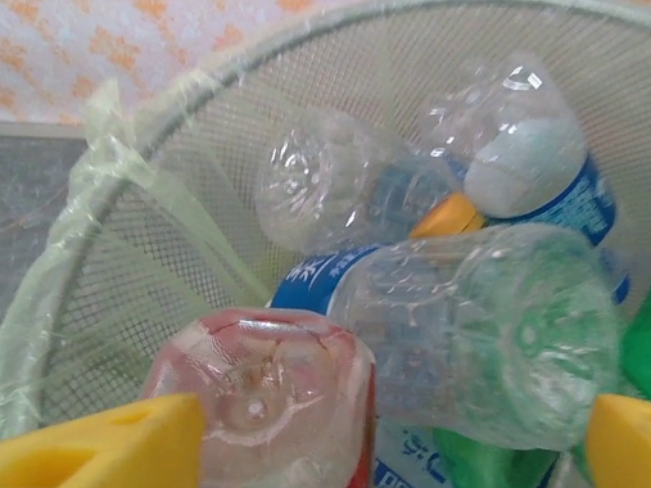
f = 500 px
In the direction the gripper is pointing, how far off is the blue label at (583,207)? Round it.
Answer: The approach-axis offset between the TCP and the blue label at (583,207) is 12 centimetres.
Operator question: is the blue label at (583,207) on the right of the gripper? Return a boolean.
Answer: True
